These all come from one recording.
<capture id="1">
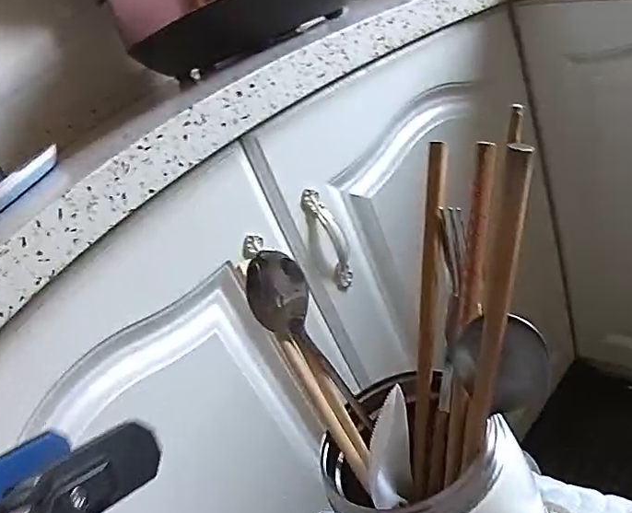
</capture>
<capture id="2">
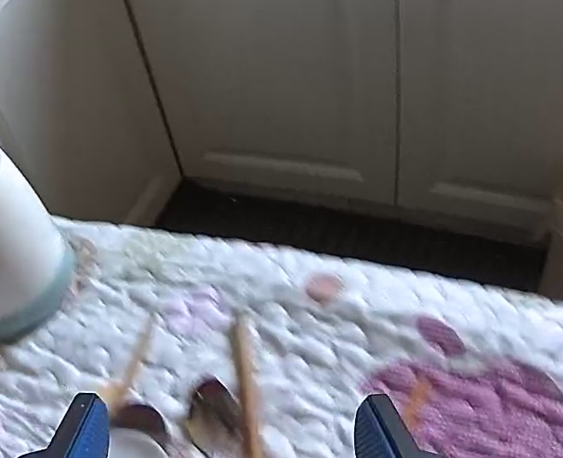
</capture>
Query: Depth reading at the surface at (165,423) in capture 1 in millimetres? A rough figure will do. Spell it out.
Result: four hundred forty-three millimetres
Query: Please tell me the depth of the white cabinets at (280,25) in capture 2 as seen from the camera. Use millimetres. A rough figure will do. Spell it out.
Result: eight hundred three millimetres
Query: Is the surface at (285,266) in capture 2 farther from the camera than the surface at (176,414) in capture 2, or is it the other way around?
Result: the surface at (285,266) in capture 2
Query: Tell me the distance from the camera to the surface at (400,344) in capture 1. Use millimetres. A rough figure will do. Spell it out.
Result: six hundred thirty-five millimetres
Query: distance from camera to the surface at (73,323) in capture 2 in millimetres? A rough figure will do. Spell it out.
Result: three hundred thirty-nine millimetres
